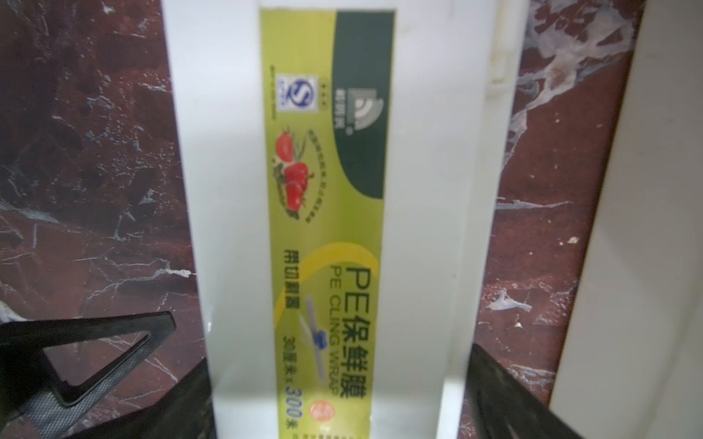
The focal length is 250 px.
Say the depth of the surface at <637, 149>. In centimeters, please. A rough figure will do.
About 13 cm.
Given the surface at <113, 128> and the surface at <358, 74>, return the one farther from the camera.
The surface at <113, 128>.
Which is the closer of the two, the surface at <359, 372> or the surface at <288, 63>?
The surface at <288, 63>.
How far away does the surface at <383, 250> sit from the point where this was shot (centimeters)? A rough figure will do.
About 7 cm.
